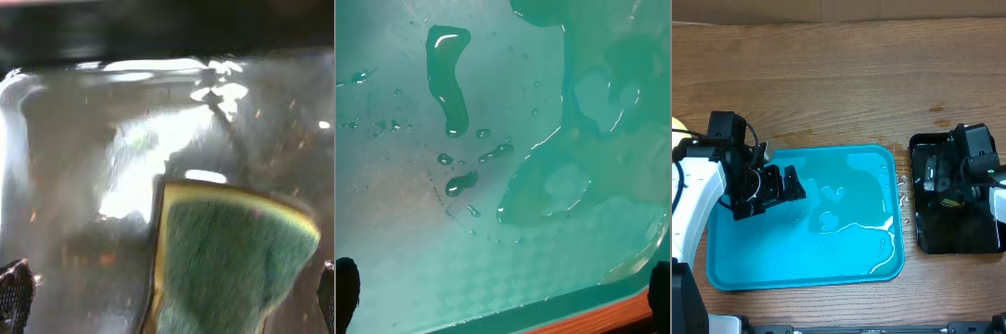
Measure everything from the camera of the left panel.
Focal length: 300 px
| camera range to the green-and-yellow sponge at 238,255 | 4.3 inches |
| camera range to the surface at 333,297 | 3.4 inches |
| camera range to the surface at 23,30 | 4.3 inches |
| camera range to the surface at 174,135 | 5.0 inches |
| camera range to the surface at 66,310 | 5.1 inches |
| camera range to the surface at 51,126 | 5.2 inches |
